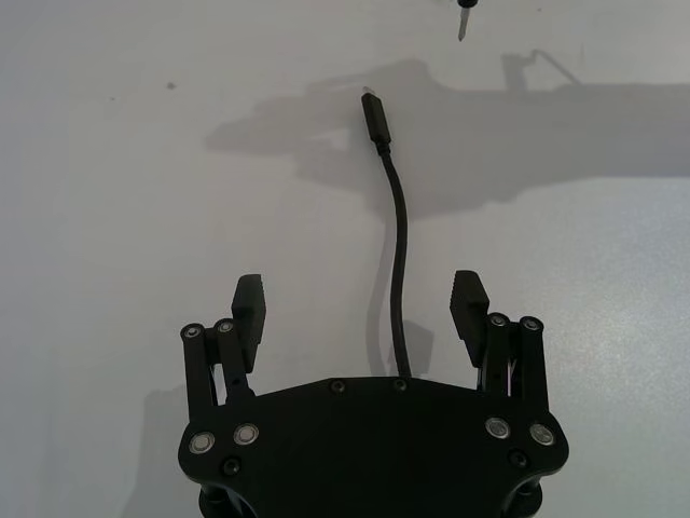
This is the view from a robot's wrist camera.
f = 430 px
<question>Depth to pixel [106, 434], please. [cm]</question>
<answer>roughly 19 centimetres</answer>
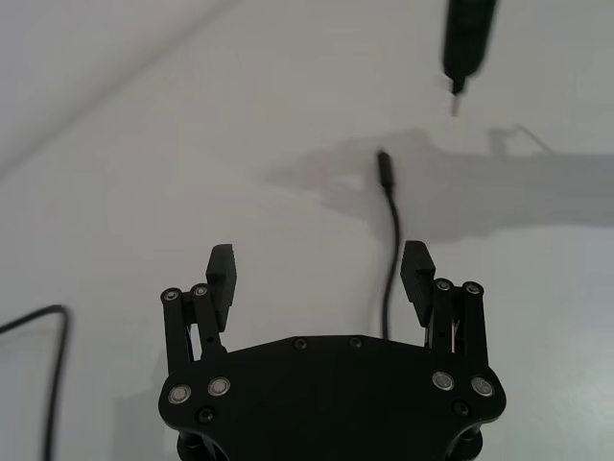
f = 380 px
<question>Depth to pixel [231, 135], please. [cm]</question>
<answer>roughly 40 centimetres</answer>
